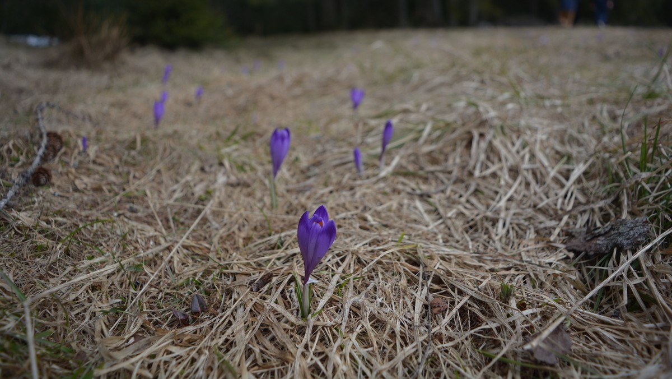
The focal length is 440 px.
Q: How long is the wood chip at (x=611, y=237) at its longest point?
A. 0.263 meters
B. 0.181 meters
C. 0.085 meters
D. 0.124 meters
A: C
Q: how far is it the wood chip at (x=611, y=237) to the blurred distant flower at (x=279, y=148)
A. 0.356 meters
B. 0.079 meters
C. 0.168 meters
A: A
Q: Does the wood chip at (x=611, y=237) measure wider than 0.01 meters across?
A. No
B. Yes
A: B
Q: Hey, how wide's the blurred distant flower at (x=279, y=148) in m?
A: 0.021 meters
